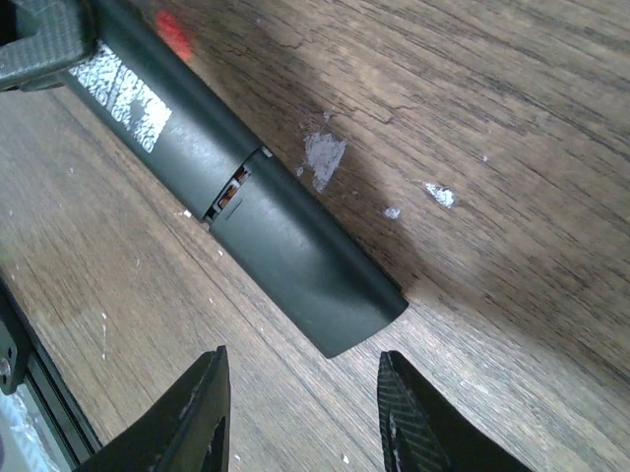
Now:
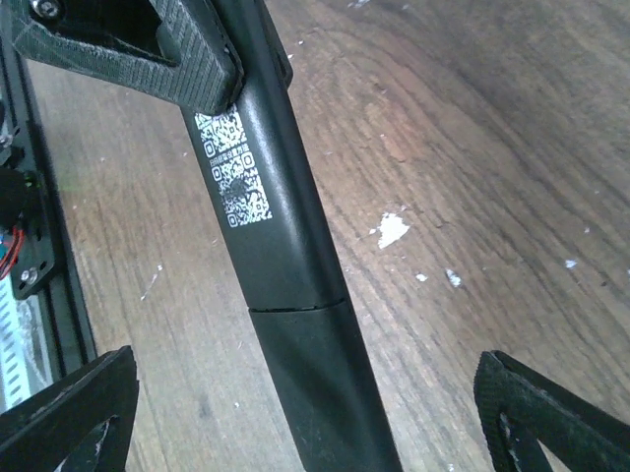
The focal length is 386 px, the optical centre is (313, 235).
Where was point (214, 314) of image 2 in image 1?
[172, 353]
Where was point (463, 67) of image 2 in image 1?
out of view
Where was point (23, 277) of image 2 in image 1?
[0, 372]
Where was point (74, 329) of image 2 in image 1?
[64, 410]
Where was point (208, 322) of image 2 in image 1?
[170, 364]
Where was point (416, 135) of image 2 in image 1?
out of view
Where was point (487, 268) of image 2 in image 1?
[490, 156]
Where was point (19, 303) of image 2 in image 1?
[12, 397]
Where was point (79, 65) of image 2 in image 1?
moved
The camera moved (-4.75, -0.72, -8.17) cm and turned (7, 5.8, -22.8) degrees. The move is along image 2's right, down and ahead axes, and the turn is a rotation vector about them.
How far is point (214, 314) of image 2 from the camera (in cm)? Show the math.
In image 1: (172, 353)
Lens distortion: small
Corrected for the turn = (172, 353) rotated by (-7, -5.8, 22.8) degrees = (72, 334)
Disparity in x = 72 − 214 = -142 px
Pixels from centre = 72 − 313 = -241 px
Depth = (focal length × move right − pixels from centre × move ahead) ÷ disparity = (386 × (-4.75) − (-241) × (-8.17)) ÷ (-142) = (-1833.5 − 1968.97) ÷ (-142) = -3802.47 ÷ (-142) = 26.8 cm
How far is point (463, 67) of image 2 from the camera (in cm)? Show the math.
In image 1: out of view, so can't triangulate
Depth ≈ 21.8 cm
